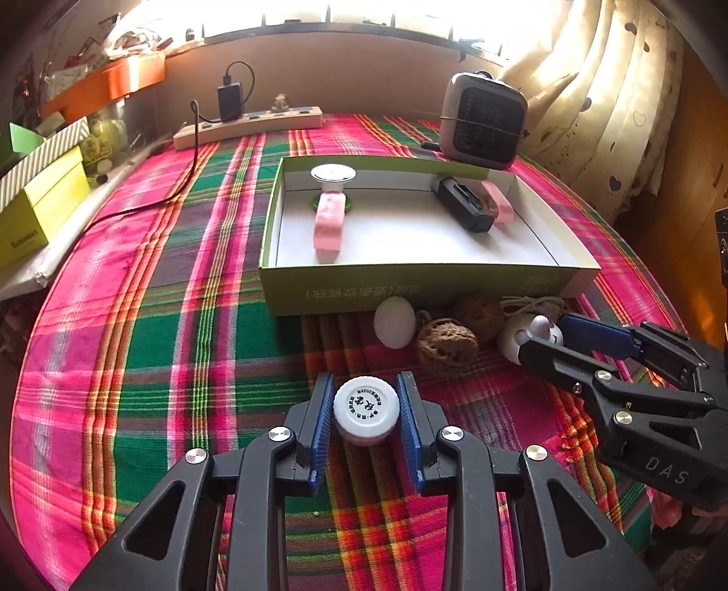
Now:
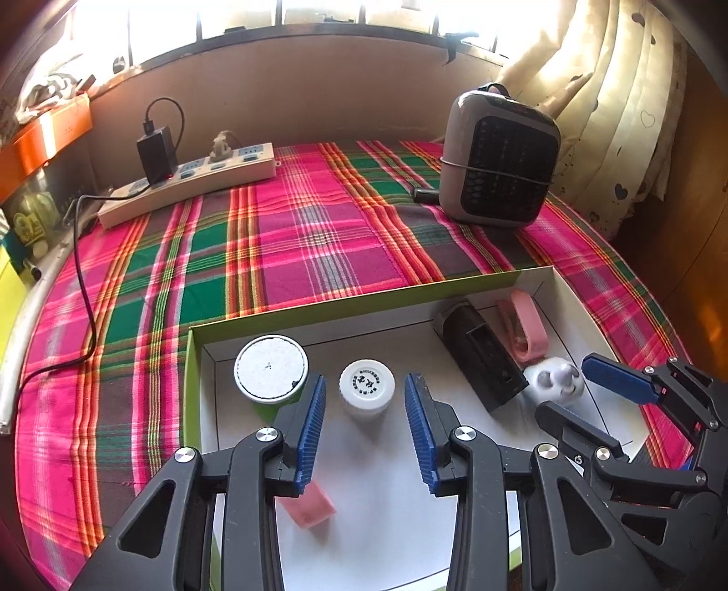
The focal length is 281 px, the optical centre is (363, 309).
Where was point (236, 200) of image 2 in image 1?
[293, 136]
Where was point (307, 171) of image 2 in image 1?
[345, 126]
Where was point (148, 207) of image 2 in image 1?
[219, 136]
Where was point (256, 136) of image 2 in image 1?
[305, 103]
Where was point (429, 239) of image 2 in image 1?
hidden
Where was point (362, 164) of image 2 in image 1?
[386, 127]
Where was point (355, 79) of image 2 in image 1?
[384, 69]
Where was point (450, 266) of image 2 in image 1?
hidden
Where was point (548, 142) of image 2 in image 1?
[515, 106]
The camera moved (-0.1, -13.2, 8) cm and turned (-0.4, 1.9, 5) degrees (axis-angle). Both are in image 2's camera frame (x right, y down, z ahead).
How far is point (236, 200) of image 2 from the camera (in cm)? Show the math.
In image 1: (293, 136)
Lens distortion: too large to triangulate
Depth by eye ~ 26.5 cm
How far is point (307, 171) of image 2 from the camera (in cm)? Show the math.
In image 1: (345, 126)
Lens distortion: too large to triangulate
Depth by eye ~ 31.7 cm
